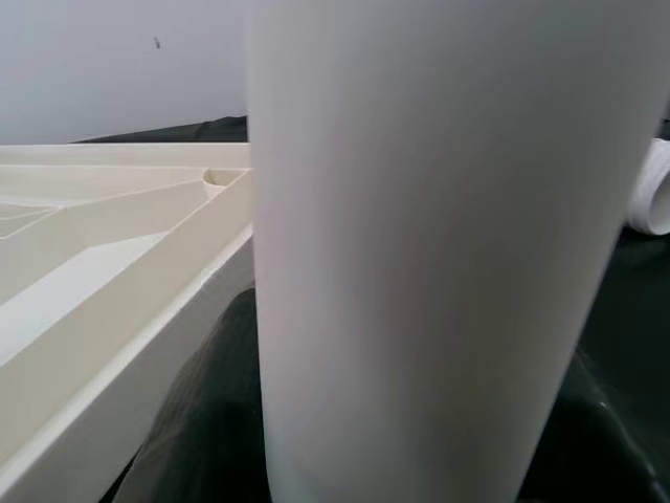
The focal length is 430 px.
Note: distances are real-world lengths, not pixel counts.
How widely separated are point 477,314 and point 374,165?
0.86 inches

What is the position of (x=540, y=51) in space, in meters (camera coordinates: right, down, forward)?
(0.020, -0.019, 0.040)

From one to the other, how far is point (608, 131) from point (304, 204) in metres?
0.034

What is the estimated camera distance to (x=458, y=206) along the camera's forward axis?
45 mm

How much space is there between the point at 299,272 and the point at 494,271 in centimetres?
2.3

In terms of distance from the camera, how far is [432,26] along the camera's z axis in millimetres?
40

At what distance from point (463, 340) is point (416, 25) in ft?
0.116

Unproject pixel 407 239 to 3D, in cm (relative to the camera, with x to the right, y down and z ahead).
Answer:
(0.8, -0.1, 4.7)

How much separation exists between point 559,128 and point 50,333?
134 millimetres

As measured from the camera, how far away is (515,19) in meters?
0.039

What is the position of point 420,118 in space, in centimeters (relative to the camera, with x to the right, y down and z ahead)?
(0.9, -1.3, 4.3)

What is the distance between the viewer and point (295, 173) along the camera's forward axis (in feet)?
0.161

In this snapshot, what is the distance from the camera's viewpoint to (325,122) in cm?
4.5

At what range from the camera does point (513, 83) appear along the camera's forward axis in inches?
1.62

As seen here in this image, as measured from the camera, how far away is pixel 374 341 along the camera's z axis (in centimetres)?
5.2

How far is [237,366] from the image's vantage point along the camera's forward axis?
63 millimetres

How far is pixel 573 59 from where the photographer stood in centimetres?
4.1

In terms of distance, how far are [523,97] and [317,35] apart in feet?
0.070
